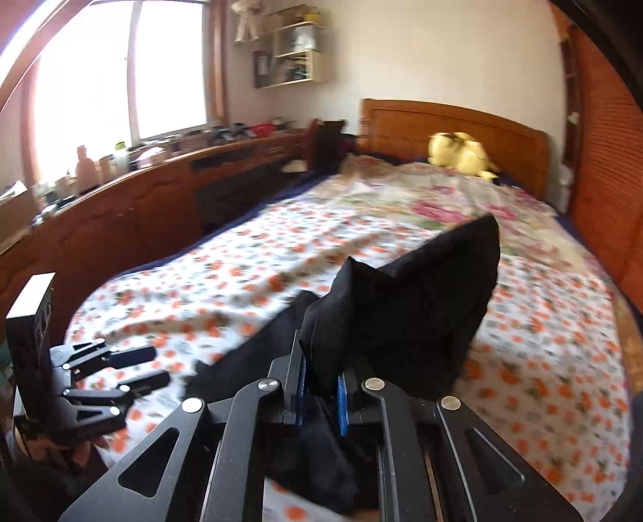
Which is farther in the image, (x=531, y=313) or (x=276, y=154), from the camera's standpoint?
(x=276, y=154)

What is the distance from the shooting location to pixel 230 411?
65mm

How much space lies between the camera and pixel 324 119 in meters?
1.843

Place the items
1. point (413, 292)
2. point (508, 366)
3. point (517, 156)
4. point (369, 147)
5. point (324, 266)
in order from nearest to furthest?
1. point (413, 292)
2. point (508, 366)
3. point (324, 266)
4. point (517, 156)
5. point (369, 147)

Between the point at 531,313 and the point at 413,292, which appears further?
the point at 531,313

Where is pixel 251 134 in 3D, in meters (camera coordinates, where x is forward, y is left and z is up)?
(1.469, 0.476, 0.956)

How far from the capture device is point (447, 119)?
1347 millimetres

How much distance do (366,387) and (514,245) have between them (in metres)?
0.803

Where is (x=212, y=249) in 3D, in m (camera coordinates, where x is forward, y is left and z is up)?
(0.600, 0.280, 0.066)

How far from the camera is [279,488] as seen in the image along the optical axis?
18.0cm

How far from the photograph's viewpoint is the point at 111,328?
13.12 inches

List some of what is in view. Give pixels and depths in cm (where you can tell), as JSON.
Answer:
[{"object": "garment", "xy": [406, 305], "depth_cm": 14.0}, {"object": "wooden desk", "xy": [121, 209]}]

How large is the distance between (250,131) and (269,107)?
0.571 m

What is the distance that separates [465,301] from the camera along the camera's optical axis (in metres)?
0.161

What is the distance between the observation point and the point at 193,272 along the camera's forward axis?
1.676 feet

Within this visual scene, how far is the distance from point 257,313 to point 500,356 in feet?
1.324

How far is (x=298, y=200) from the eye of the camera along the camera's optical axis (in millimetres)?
916

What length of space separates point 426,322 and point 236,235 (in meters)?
0.617
